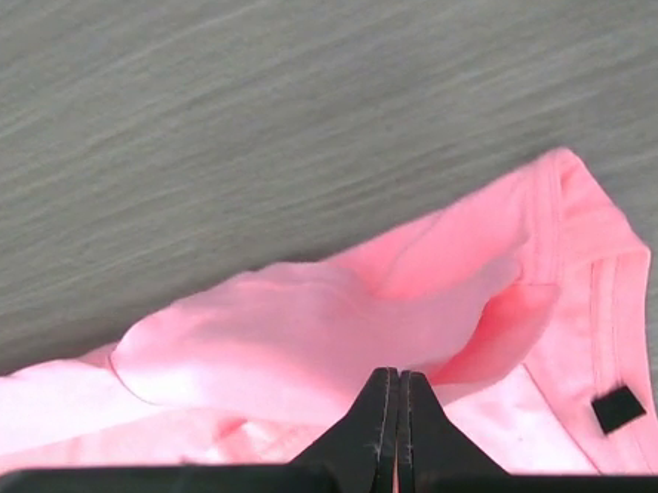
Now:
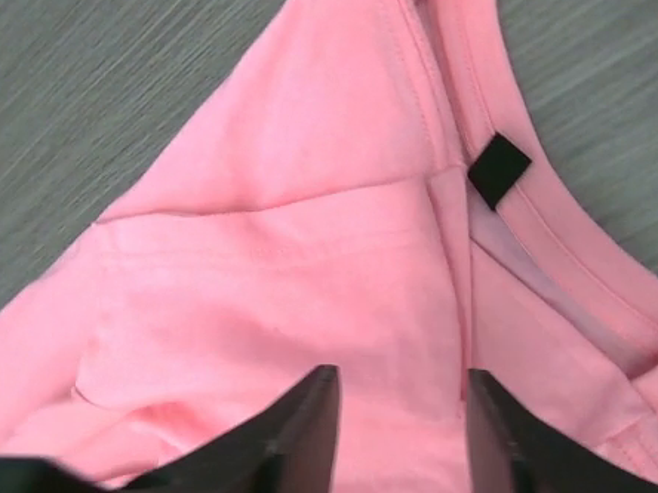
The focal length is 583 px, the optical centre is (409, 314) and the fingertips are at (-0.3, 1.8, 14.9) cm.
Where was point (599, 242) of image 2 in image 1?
out of view
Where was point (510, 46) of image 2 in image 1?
[648, 320]
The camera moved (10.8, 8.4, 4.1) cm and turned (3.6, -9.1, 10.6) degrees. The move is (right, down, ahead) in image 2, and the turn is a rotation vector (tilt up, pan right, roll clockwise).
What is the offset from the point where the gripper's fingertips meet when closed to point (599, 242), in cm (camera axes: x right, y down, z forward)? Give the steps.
Same point in image 1: out of view, so can't triangulate
Estimated depth ≈ 18.7 cm
Right of the camera = (x - centre x) · depth / focal length = (599 - 409) · 18.7 / 583 = 6.1 cm
Down from the camera = (y - centre y) · depth / focal length = (242 - 314) · 18.7 / 583 = -2.3 cm
From the fingertips = (right, down, depth) - fingertips = (6.1, -2.3, 18.7) - (-0.3, 1.8, 14.9) = (6.4, -4.1, 3.8) cm
Would the fingertips close on that exact spot? no
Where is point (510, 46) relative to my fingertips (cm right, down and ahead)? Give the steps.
Same point in image 1: (648, 320)
Lens distortion: small
Without the rotation = (648, 320) rotated by (-3.6, 9.1, -10.6) degrees = (764, 302)
Disparity in y = 302 - 46 = 256 px
Pixels from centre = 302 - 314 = -12 px
Depth = (focal length · move down - pixels from centre · move ahead) / disparity = (583 · 8.4 - (-12) · 4.1) / 256 = (4897.2 - (-49.2)) / 256 = 4946.4 / 256 = 19.3 cm
Right of the camera = (x - centre x) · depth / focal length = (510 - 409) · 19.3 / 583 = 3.3 cm
Down from the camera = (y - centre y) · depth / focal length = (46 - 314) · 19.3 / 583 = -8.9 cm
From the fingertips = (right, down, depth) - fingertips = (3.3, -8.9, 19.3) - (-0.3, 1.8, 14.9) = (3.6, -10.7, 4.4) cm
Would the fingertips close on that exact spot? no
